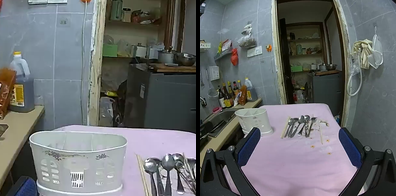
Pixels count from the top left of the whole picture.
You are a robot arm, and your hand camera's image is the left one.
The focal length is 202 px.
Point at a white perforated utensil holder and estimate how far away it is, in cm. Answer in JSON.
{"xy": [78, 164], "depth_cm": 35.1}
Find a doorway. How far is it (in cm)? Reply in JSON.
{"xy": [165, 25], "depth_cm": 197.0}
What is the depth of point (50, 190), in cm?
37.8
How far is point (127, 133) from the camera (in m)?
0.655
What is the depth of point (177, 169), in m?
0.519
